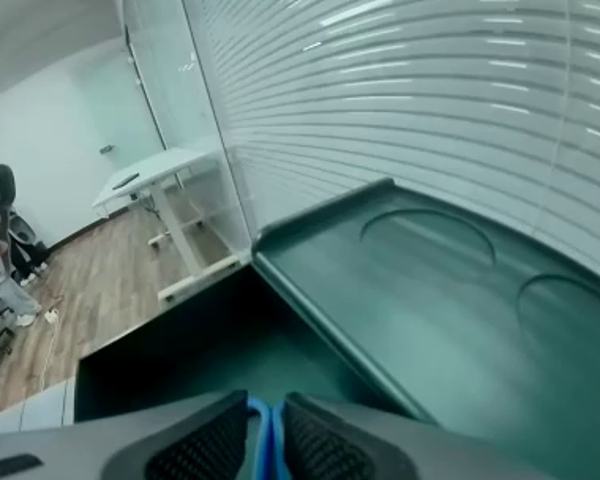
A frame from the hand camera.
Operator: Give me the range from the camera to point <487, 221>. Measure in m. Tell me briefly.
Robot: Estimated at 0.149m.
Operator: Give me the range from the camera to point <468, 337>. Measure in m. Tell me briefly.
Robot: Estimated at 0.088m.
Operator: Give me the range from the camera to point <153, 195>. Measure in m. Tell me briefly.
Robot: Estimated at 1.125m.
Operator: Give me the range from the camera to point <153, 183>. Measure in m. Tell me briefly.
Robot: Estimated at 1.080m.
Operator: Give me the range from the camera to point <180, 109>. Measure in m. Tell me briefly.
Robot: Estimated at 1.224m.
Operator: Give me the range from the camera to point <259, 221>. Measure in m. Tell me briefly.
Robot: Estimated at 0.949m.
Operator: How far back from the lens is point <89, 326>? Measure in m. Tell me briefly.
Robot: I'd estimate 1.281m.
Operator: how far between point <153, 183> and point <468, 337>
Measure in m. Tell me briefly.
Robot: ~1.324m
